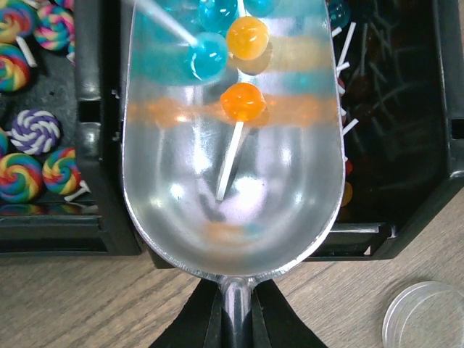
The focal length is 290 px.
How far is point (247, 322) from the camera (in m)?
0.063
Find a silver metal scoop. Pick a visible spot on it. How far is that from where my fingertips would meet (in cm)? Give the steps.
Where the fingertips would meet: pixel (236, 280), depth ≈ 9.5 cm
Silver metal scoop: pixel (243, 239), depth ≈ 7.9 cm
Forward = object depth - fingertip depth = 7.9 - 9.5 = -1.6 cm
Right of the fingertips ≈ 0.2 cm
Down from the fingertips ≈ -1.7 cm
Total distance = √(forward² + right² + down²) = √((-1.6)² + 0.2² + (-1.7)²) = 2.3 cm
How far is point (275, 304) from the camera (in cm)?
6.6
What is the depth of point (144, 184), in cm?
7.8
